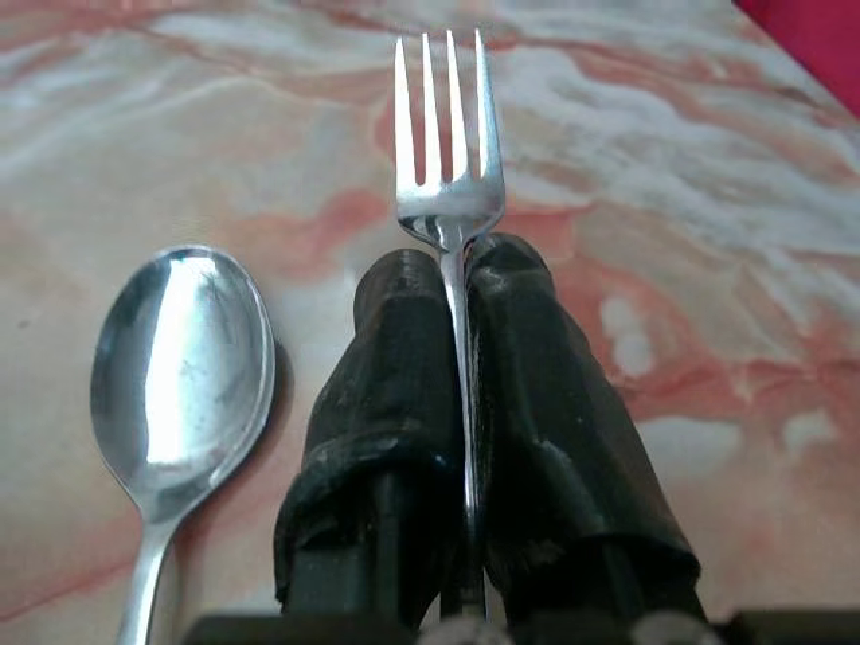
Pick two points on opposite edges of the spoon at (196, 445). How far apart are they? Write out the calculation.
Real size ≈ 3.1 cm
Edge pixels: (100, 445), (251, 445)
Apparent size = 251 - 100 = 151 px
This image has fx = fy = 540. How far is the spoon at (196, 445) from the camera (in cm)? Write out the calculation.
Depth = focal length * real size / apparent size = 540 * 3.1 / 151 = 11.1 cm
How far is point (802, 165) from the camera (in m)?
0.18
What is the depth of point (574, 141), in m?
0.19
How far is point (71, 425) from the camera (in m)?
0.12
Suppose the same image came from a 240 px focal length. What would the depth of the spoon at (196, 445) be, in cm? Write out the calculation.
Depth = focal length * real size / apparent size = 240 * 3.1 / 151 = 4.9 cm
